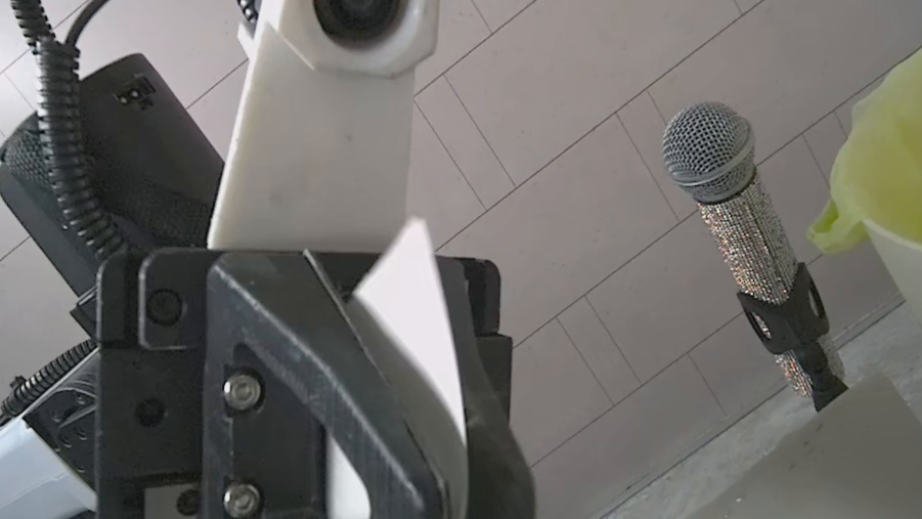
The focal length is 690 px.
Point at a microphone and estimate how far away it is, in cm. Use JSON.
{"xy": [708, 134], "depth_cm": 39.2}
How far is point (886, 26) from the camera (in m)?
0.69
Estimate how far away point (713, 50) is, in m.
0.68
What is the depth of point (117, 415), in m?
0.17
